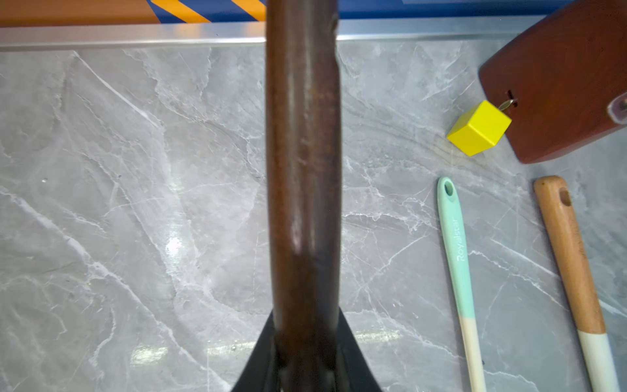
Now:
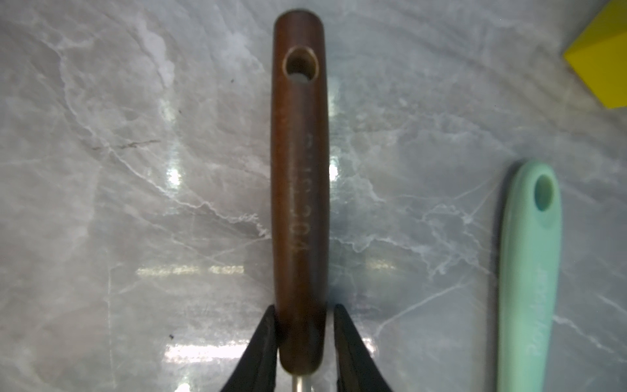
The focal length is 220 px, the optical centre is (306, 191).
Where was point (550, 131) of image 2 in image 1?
[449, 165]
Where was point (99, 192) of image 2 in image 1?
[257, 196]
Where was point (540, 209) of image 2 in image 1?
[448, 194]
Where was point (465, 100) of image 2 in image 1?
[411, 154]
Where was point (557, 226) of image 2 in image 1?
[457, 202]
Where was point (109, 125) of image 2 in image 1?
[264, 168]
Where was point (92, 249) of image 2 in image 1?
[250, 223]
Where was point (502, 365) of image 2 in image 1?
[451, 274]
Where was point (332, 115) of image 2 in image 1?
[358, 161]
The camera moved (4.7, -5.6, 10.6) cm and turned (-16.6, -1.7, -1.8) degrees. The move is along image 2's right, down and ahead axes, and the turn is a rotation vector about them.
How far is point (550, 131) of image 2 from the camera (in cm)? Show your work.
Match in image 1: (449, 165)
Lens distortion: small
With the camera's turn undone = (449, 165) rotated by (16.6, 1.7, 1.8) degrees = (472, 100)
Shift in x = 472 - 550 = -78 px
Pixels from centre = 472 - 306 = 166 px
Depth = (focal length · move right - pixels from centre · move ahead) / shift = (220 · 4.7 - 166 · 10.6) / (-78) = (1034 - 1759.6) / (-78) = -725.6 / (-78) = 9.3 cm
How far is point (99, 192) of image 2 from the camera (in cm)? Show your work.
Match in image 1: (257, 196)
Lens distortion: small
With the camera's turn undone = (257, 196) rotated by (16.6, 1.7, 1.8) degrees = (263, 129)
Shift in x = 263 - 99 = 164 px
Pixels from centre = 263 - 306 = -43 px
Depth = (focal length · move right - pixels from centre · move ahead) / shift = (220 · 4.7 - (-43) · 10.6) / 164 = (1034 - (-455.8)) / 164 = 1489.8 / 164 = 9.1 cm
